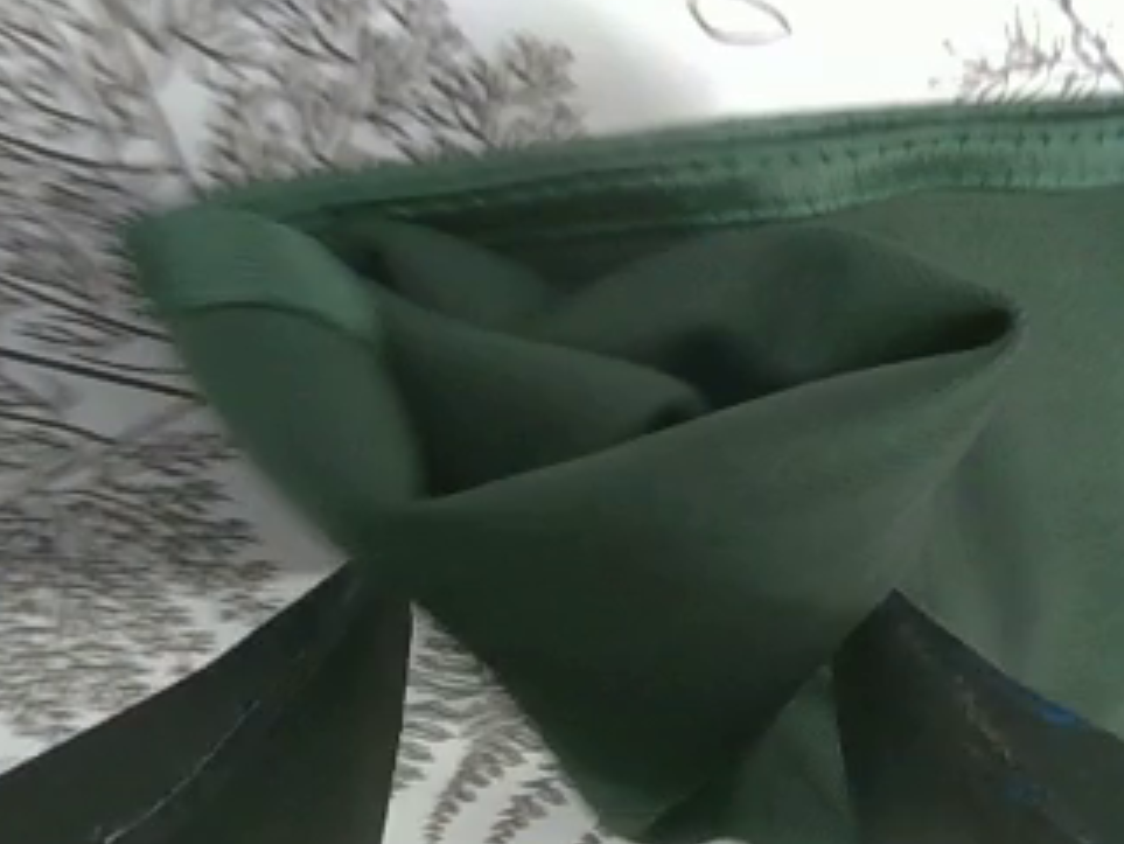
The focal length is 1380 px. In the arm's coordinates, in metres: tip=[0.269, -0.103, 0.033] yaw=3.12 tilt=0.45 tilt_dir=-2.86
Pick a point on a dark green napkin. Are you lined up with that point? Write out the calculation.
Dark green napkin: pixel (1080, 376)
Going straight down, the gripper lands at: (614, 599)
Error right in the picture ≈ 0.072 m
Error up in the picture ≈ -0.003 m
Picture right, in the arm's axes = (cos(yaw), sin(yaw)) = (cos(3.12), sin(3.12)) = (-1.000, 0.022)
Picture up, in the arm's axes = (-sin(yaw), cos(yaw)) = (-0.022, -1.000)
Move = error right × picture right + error up × picture up = 0.072 × (-1.000, 0.022) + (-0.003) × (-0.022, -1.000) = (-0.072, 0.005) m
Goal = tip + move = (0.269, -0.103) + (-0.072, 0.005) = (0.197, -0.098) m
Distance to move = √((-0.072)² + 0.005²) = 0.072 m
Lined up (within 0.02 m)? 0.072 ≥ 0.02, so no
